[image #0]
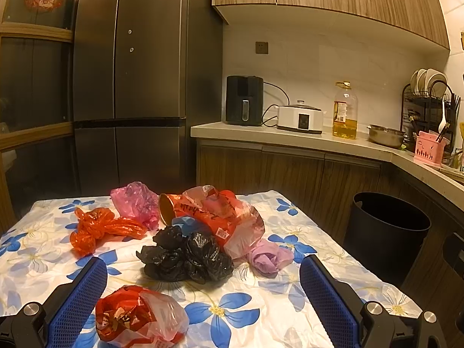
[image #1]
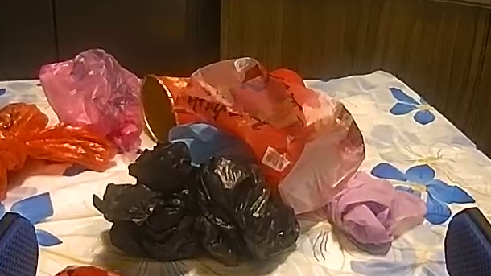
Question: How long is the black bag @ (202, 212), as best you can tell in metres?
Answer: 0.130 metres

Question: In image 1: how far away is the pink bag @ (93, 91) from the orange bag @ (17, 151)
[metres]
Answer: 0.100 metres

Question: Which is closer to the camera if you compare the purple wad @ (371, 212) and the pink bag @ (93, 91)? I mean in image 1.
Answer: the purple wad

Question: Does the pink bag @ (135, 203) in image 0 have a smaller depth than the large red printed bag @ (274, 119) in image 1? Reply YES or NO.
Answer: NO

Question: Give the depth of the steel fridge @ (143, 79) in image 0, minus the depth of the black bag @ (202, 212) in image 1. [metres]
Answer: 0.642 metres

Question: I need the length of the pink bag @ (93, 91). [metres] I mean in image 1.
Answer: 0.113 metres

